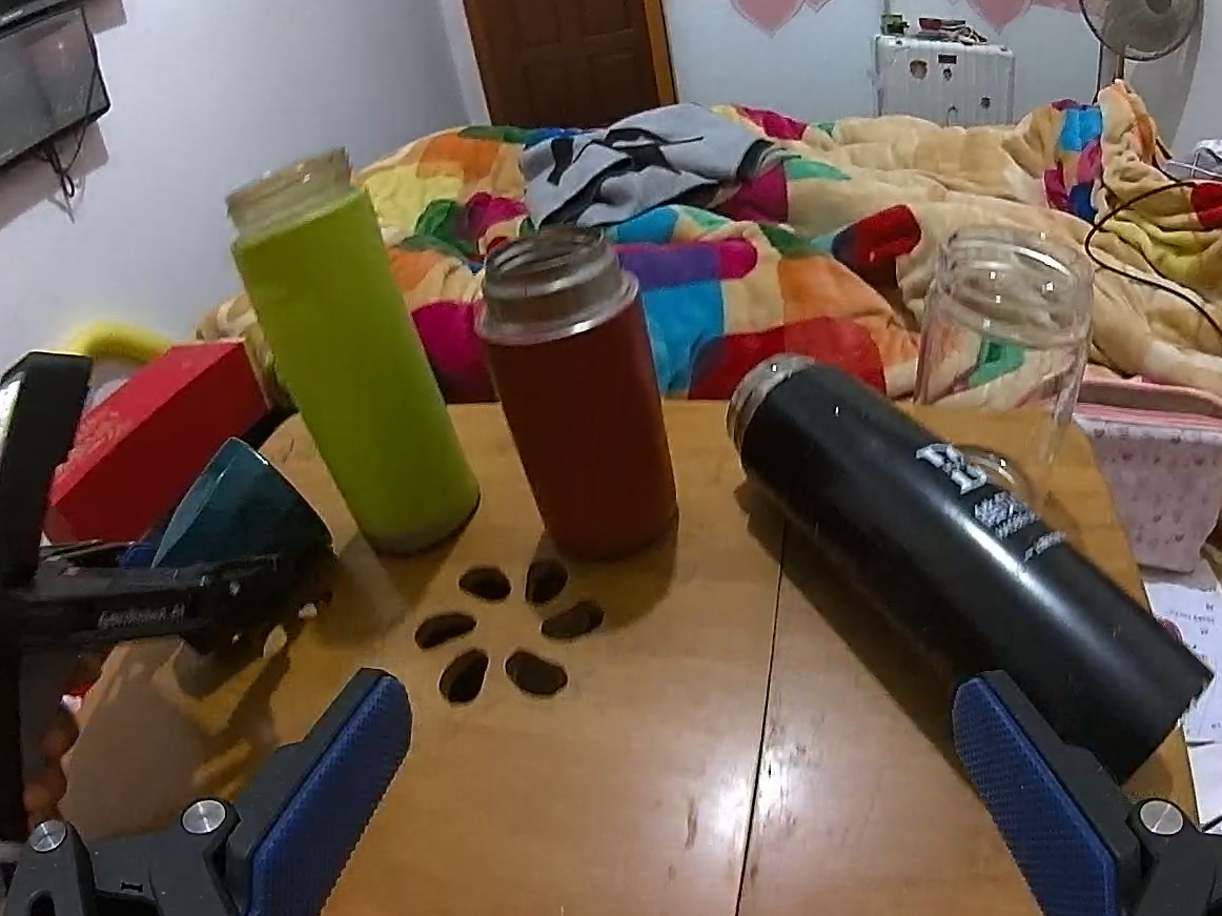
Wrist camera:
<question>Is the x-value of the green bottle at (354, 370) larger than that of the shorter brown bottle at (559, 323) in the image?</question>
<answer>no</answer>
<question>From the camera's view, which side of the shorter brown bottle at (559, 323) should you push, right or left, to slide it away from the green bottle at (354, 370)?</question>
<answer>left</answer>
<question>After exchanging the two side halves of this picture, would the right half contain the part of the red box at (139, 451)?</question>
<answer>yes</answer>
